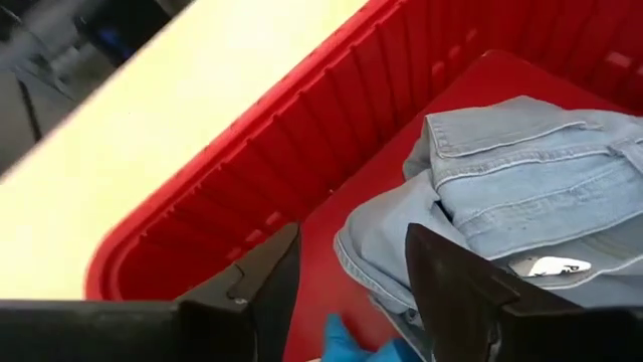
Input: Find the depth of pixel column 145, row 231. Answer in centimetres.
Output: ~26.2 cm
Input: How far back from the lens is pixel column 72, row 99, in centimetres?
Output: ~243.9 cm
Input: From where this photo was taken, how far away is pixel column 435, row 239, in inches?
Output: ~3.5 in
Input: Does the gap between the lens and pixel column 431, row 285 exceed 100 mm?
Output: nope
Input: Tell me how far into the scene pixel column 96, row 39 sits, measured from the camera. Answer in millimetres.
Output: ~2186 mm
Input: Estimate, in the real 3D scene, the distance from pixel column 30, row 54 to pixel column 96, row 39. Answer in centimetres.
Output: ~50.1 cm
